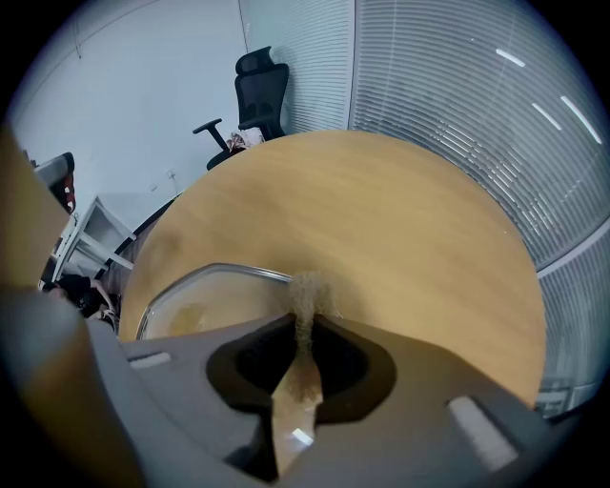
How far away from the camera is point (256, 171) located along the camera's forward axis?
279mm

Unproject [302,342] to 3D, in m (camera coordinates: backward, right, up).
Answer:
(-0.099, -0.003, -0.077)

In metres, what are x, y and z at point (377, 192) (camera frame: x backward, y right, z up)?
(-0.233, 0.127, 0.092)

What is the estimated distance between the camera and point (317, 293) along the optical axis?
4.66 inches

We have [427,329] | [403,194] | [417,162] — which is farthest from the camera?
[417,162]

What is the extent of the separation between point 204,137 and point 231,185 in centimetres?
167.5

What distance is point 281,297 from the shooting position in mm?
148

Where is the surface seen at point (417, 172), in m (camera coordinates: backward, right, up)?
(-0.277, 0.270, 0.174)

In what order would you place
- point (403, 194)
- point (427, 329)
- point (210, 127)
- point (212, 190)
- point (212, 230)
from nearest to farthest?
point (427, 329) → point (212, 230) → point (403, 194) → point (212, 190) → point (210, 127)

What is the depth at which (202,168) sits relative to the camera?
4.567ft

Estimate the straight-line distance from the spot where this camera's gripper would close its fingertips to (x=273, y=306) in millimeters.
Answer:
49

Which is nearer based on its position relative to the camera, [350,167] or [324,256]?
[324,256]

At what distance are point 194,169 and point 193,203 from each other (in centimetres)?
173.0

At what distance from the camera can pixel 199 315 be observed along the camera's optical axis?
0.451 ft

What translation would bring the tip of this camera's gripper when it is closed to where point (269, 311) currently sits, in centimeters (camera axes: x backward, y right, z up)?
(-3.5, -3.2, -1.8)

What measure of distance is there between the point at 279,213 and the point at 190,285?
16.1cm

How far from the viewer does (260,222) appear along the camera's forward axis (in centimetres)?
20.5

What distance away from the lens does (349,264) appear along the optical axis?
0.548 ft

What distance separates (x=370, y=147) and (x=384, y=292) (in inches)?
15.00

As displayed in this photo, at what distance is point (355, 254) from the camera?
0.570 feet

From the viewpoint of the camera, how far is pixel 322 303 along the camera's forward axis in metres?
0.116

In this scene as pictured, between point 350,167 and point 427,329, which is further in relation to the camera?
point 350,167

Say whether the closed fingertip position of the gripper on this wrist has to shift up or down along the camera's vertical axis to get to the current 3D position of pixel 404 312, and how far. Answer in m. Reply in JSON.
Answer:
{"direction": "down", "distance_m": 0.024}

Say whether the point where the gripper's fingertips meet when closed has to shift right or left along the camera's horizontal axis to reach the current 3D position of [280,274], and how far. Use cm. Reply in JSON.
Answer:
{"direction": "left", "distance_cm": 2.1}

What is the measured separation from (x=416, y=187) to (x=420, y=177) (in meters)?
0.057

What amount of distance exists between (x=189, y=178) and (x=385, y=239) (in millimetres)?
2062

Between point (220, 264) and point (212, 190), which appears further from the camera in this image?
point (212, 190)
